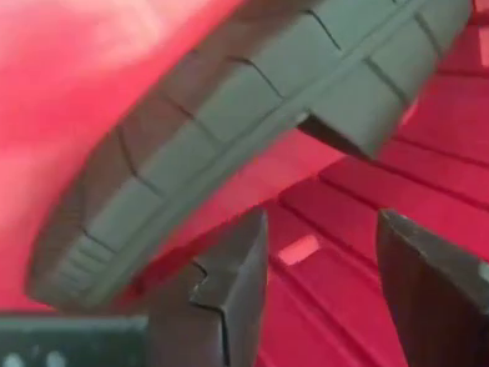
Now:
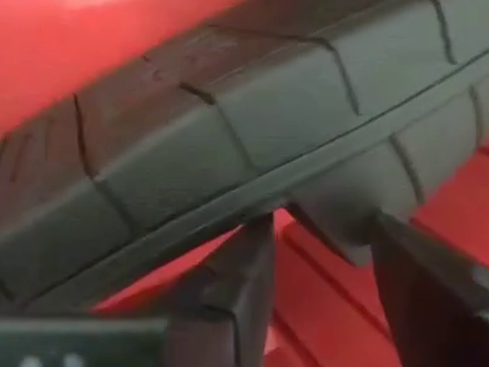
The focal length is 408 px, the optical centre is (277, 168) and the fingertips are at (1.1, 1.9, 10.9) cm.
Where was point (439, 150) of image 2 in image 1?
[404, 62]
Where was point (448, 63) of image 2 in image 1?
[393, 3]
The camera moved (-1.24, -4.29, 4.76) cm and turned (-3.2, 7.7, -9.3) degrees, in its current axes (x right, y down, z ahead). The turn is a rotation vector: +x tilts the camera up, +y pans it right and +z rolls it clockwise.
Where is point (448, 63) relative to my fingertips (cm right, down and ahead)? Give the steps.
Same point in image 1: (393, 3)
Lens distortion: small
Corrected for the turn = (393, 3) rotated by (3.2, -7.7, 9.3) degrees = (364, -2)
Parallax in x = 364 - 448 = -84 px
Pixels from centre = 364 - 277 = 87 px
Depth = (focal length × move right - pixels from centre × move ahead) / parallax = (408 × (-1.24) - 87 × 4.76) / (-84) = (-505.92 - 414.12) / (-84) = -920.04 / (-84) = 11.0 cm
Right of the camera = (x - centre x) × depth / focal length = (448 - 277) × 11.0 / 408 = 4.6 cm
Down from the camera = (y - centre y) × depth / focal length = (63 - 168) × 11.0 / 408 = -2.8 cm
From the fingertips = (right, down, depth) - fingertips = (4.6, -2.8, 11.0) - (1.1, 1.9, 10.9) = (3.5, -4.7, 0.1) cm
Would the fingertips close on that exact spot? no
